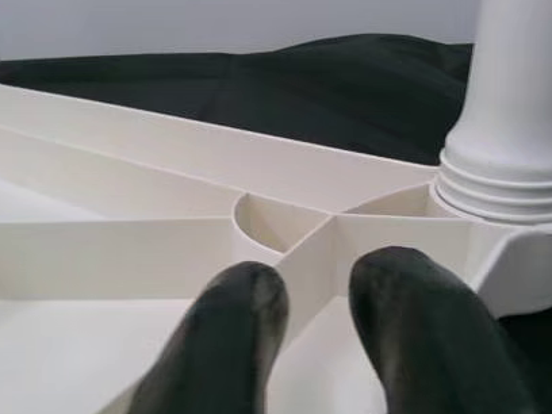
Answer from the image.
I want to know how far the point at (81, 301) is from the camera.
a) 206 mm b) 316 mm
a
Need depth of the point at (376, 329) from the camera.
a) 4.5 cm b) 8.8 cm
b
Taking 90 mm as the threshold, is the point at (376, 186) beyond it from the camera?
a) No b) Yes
b
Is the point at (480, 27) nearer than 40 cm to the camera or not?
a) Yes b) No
a
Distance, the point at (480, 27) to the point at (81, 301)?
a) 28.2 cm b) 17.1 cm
b
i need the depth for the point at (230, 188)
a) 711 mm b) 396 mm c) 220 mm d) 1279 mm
c
